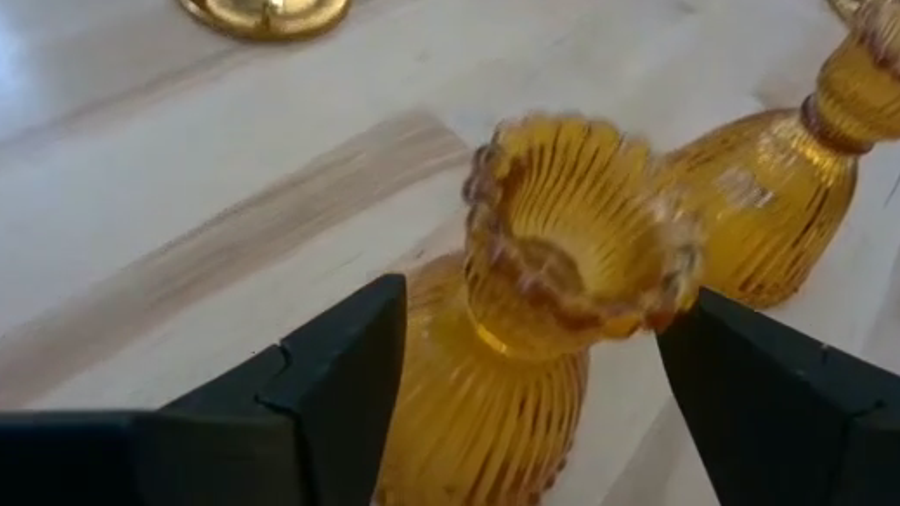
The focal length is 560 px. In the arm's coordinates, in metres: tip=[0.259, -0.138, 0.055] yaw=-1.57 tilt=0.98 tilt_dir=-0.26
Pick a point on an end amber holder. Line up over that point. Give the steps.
End amber holder: at (498, 434)
Where the gripper would land: (437, 383)
Error right in the picture ≈ -0.002 m
Error up in the picture ≈ -0.023 m
Picture right, in the arm's axes = (cos(yaw), sin(yaw)) = (cos(-1.57), sin(-1.57)) = (0.001, -1.000)
Picture up, in the arm's axes = (-sin(yaw), cos(yaw)) = (1.000, 0.001)
Move = error right · picture right + error up · picture up = -0.002 · (0.001, -1.000) + (-0.023) · (1.000, 0.001) = (-0.023, 0.002) m
Target = tip + move = (0.259, -0.138) + (-0.023, 0.002) = (0.236, -0.136) m
Distance to move = √((-0.023)² + 0.002²) = 0.023 m
Lined up before the move (within 0.02 m)? 0.023 ≥ 0.02, so no
